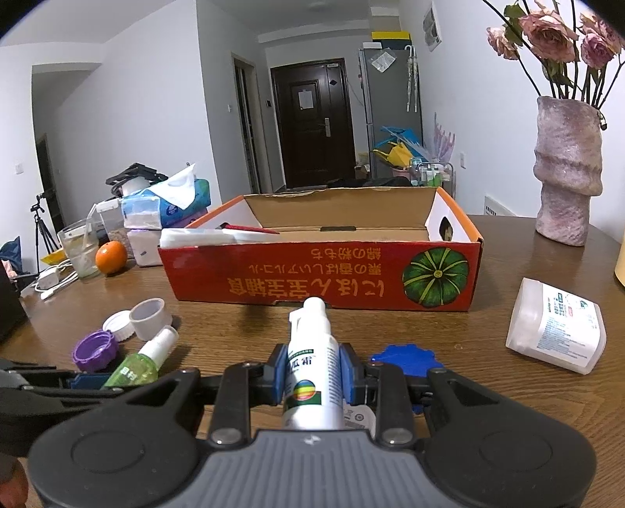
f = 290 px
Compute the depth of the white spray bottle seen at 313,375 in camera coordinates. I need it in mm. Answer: 114 mm, roughly.
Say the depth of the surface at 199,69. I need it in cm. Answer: 201.6 cm or so.
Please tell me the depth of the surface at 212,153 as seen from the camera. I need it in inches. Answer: Approximately 95.7 in.
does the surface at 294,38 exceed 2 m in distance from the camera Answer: yes
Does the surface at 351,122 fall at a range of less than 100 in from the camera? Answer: no
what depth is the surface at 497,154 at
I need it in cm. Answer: Estimated at 102.6 cm.
